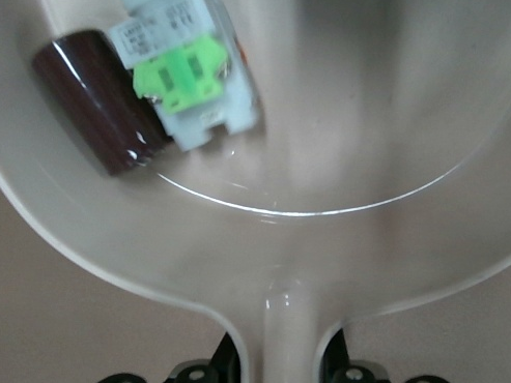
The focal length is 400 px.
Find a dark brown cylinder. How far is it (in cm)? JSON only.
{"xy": [94, 104], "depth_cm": 15.7}
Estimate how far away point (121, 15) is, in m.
0.162
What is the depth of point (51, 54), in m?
0.150
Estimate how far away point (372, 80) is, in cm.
17.3
